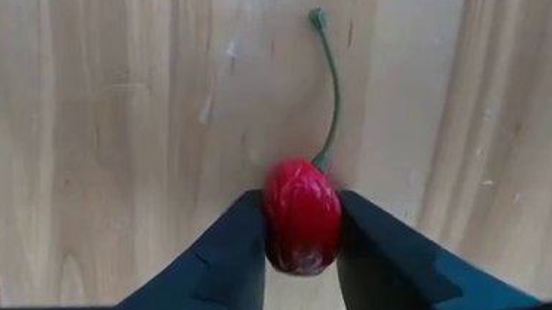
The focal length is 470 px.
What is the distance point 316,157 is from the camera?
0.113 metres

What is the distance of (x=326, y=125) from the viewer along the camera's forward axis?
11.1cm

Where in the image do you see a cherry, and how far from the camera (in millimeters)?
(302, 216), 95 millimeters

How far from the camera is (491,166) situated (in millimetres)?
112

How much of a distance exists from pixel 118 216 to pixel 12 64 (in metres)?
0.045

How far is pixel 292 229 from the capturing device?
0.314 feet

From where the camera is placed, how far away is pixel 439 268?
7.0 cm

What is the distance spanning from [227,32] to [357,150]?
4.1 cm

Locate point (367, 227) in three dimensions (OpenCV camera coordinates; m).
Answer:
(0.016, 0.013, 0.085)

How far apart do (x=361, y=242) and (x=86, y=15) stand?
78mm

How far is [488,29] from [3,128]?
11.7cm

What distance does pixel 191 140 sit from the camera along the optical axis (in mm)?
113

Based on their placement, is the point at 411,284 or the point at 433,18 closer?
the point at 411,284

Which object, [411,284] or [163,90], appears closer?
[411,284]

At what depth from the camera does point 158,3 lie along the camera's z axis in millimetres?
104

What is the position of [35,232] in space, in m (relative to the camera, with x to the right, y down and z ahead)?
(-0.063, 0.020, 0.121)

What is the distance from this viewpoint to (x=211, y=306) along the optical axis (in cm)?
5.9
